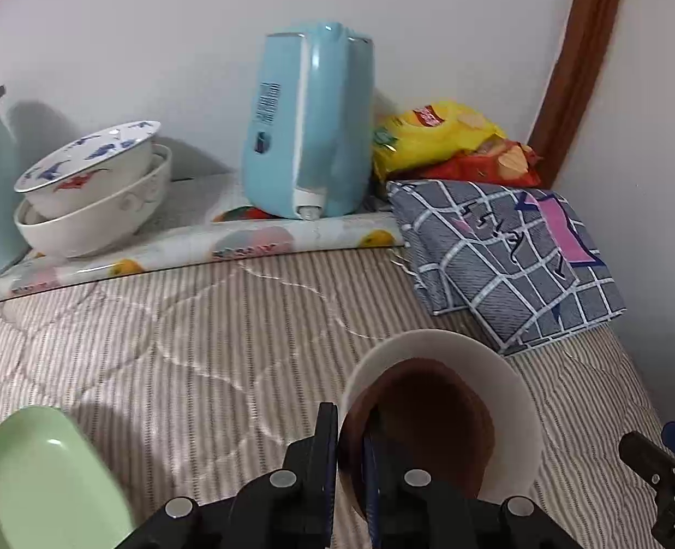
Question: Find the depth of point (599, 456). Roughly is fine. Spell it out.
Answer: one hundred ninety-six millimetres

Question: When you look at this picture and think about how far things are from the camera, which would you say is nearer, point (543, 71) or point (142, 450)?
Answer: point (142, 450)

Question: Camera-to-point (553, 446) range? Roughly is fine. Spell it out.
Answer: two hundred five millimetres

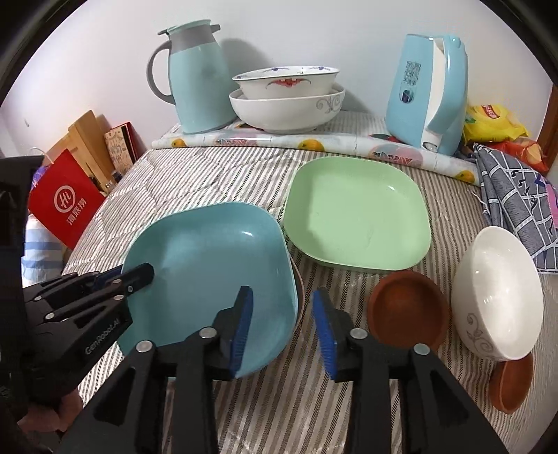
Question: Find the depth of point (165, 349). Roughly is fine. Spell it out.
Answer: sixty-seven millimetres

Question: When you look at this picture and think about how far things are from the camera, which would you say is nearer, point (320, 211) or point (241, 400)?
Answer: point (241, 400)

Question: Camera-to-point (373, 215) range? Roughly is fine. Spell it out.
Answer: two hundred twenty millimetres

